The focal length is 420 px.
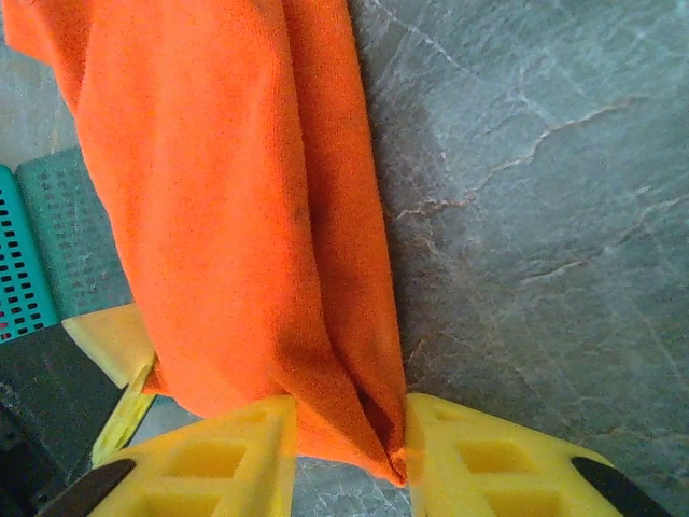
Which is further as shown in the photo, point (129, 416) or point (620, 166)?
point (129, 416)

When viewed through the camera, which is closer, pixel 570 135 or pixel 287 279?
pixel 570 135

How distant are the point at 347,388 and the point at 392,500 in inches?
1.78

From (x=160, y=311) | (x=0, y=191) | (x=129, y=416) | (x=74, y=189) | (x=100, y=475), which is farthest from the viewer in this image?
(x=0, y=191)

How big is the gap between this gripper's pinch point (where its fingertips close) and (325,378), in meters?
0.009

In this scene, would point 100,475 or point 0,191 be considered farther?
point 0,191

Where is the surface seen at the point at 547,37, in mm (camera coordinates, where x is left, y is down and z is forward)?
(-31, -34, 64)

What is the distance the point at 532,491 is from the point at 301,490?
11.7 centimetres

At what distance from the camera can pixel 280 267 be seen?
94 mm

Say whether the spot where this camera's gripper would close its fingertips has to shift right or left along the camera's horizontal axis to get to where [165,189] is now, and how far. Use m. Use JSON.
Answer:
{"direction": "left", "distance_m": 0.052}

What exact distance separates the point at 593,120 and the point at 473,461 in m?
0.058

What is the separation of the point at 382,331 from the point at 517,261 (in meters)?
0.034

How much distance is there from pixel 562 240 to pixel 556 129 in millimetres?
18

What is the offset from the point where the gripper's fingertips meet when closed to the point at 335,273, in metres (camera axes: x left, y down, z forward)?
(0.003, -0.031, 0.002)

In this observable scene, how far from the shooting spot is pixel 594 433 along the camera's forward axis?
7.3 cm

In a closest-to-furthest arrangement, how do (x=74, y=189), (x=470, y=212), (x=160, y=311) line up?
(x=470, y=212)
(x=160, y=311)
(x=74, y=189)

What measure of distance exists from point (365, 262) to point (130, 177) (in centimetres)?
8.5

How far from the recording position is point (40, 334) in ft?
0.523

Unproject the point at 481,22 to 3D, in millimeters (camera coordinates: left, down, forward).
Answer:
(-22, -39, 71)

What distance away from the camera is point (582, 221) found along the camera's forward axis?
0.067 metres

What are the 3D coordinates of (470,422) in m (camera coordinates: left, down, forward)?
(-0.022, 0.030, 0.075)

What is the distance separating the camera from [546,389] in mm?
77

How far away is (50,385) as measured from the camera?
155mm

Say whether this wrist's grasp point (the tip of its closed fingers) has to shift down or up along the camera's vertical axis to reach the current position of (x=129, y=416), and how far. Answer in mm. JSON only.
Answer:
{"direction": "down", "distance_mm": 34}

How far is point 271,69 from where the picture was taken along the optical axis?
8.6cm

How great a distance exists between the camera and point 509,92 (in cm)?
7.0

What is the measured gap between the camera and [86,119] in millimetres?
134
